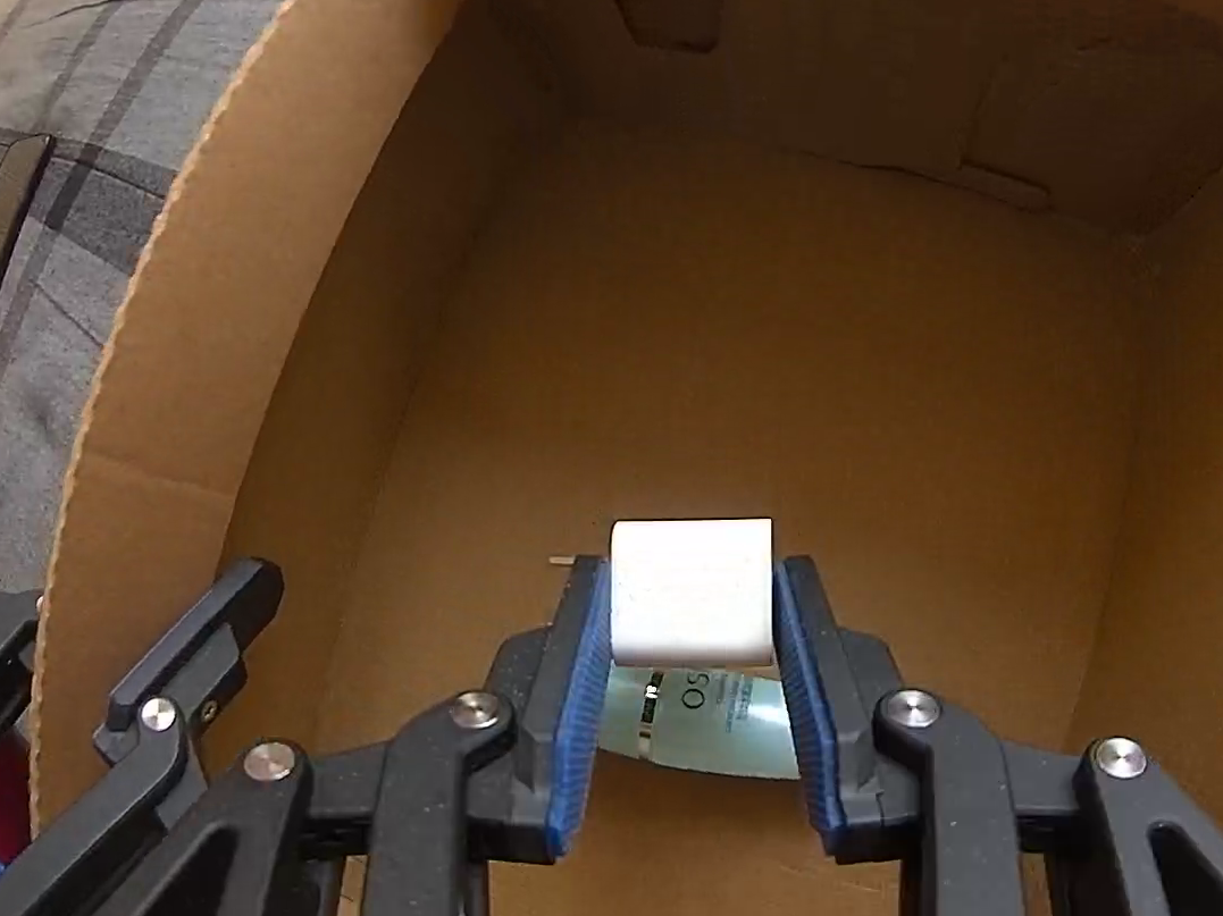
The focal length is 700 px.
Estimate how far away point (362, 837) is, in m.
0.065
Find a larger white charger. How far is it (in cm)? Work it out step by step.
Position in the image: (692, 585)
Edges: (690, 521), (692, 666)
Size in pixels = √((692 − 690)² + (666 − 521)²) = 145 px
True size ≈ 2.6 cm
Distance = focal length × true size ÷ size in pixels = 700 × 2.6 ÷ 145 = 12.6 cm
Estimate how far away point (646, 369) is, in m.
0.196
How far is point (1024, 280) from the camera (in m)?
0.188
